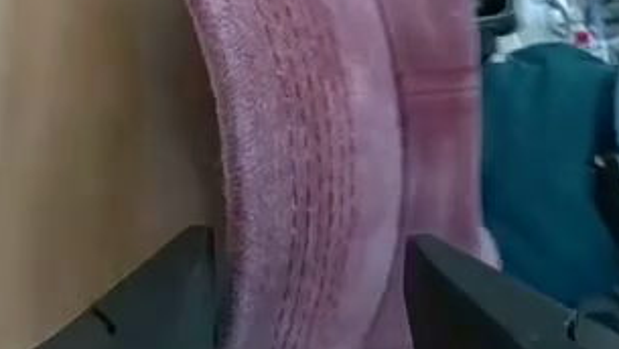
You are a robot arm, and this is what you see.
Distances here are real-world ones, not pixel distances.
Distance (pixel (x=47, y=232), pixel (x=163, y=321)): 10 cm.
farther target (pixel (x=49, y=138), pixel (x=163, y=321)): Pixel (x=49, y=138).
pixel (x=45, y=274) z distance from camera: 16 cm.
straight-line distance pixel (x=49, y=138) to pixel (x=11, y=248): 3 cm.
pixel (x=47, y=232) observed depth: 16 cm.
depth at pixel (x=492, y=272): 9 cm.
